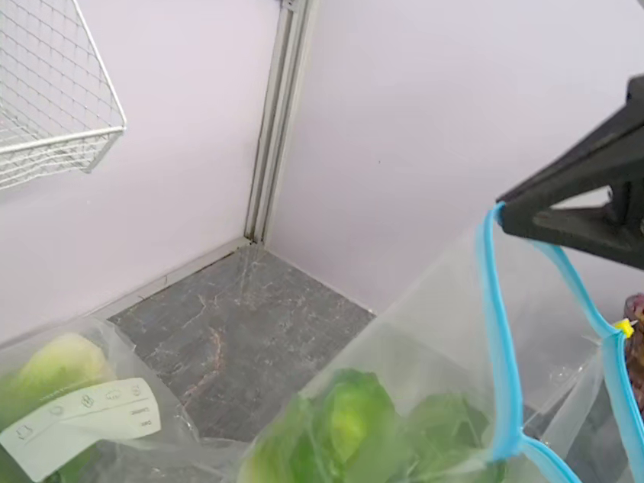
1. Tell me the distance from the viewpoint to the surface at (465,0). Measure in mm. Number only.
702
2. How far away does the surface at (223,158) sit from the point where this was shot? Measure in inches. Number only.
32
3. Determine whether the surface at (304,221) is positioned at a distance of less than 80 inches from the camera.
yes
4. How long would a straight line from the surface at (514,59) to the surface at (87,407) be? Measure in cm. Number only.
62
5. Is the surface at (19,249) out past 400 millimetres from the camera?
yes
